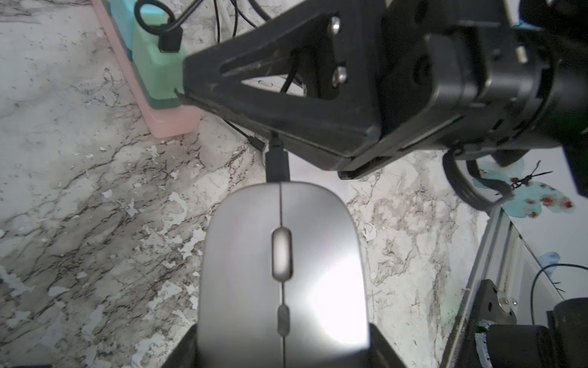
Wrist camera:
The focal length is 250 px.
Pixel <365, 25>: how much farther than the mouse at <283, 275>? -> 0.025 m
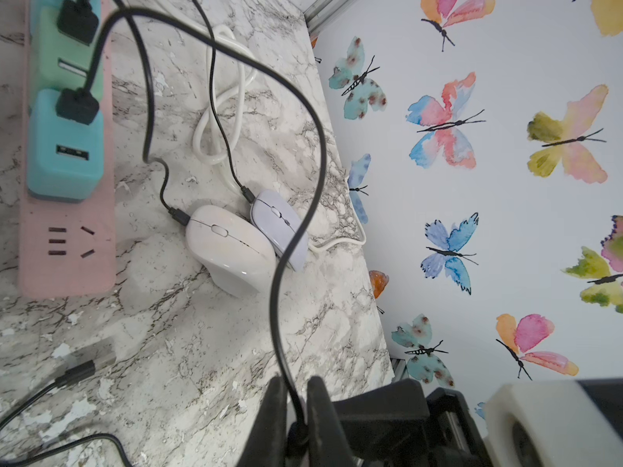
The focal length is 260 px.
The white mouse at <230, 246>: how much farther than pixel <101, 359>? -> 0.081 m
